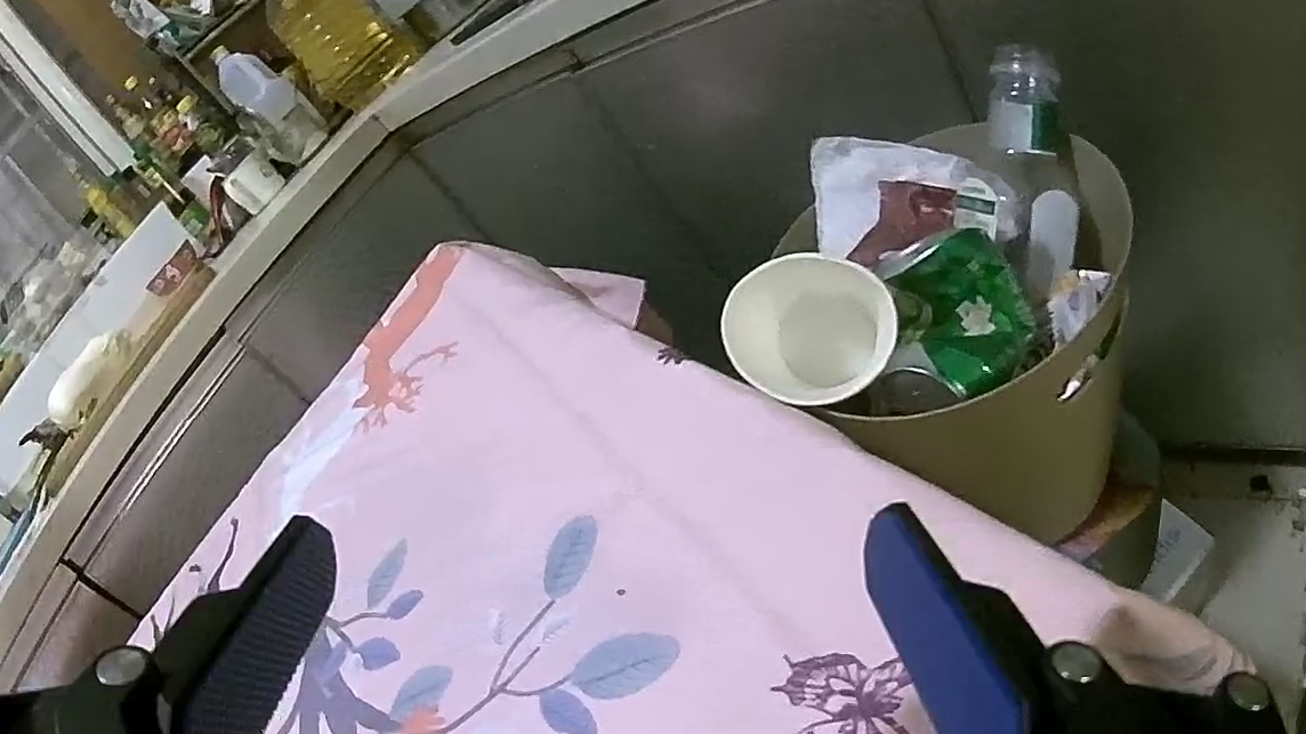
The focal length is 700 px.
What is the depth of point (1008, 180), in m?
0.33
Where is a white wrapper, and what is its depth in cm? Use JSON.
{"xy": [865, 190], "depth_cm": 39.3}
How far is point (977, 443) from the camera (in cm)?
26.6
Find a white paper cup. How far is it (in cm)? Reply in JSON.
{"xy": [807, 331], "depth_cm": 30.5}
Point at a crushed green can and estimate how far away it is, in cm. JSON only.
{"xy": [961, 309], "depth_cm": 28.1}
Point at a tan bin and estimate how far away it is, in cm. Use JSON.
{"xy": [1036, 430], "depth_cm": 26.4}
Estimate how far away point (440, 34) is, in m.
1.14
